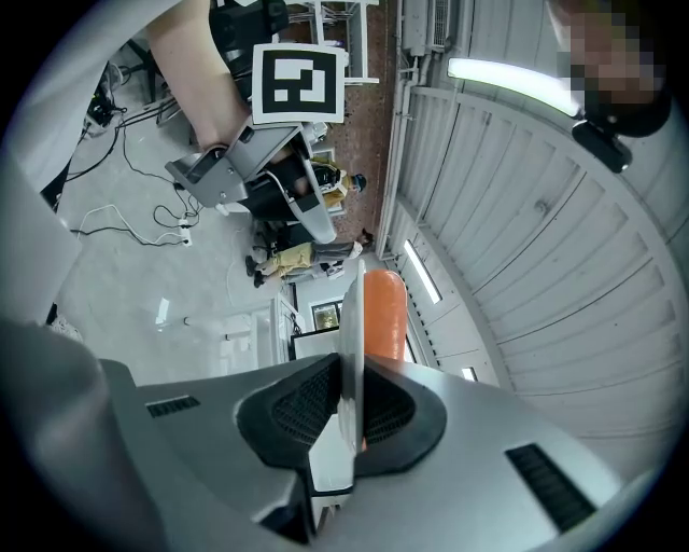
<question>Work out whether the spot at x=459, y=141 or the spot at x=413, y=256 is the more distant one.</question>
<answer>the spot at x=413, y=256</answer>
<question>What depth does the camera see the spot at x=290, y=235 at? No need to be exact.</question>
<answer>about 2.8 m</answer>
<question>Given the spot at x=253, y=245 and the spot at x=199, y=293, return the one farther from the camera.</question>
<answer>the spot at x=253, y=245</answer>
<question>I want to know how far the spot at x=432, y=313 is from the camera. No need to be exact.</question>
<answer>about 3.0 m</answer>
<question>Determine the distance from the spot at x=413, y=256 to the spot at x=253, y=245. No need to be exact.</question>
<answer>about 2.6 m</answer>
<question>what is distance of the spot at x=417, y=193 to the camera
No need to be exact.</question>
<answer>about 2.6 m</answer>
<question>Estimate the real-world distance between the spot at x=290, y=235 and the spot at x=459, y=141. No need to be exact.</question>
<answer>about 2.9 m</answer>
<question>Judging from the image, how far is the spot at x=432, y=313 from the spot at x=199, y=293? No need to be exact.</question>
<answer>about 3.6 m</answer>
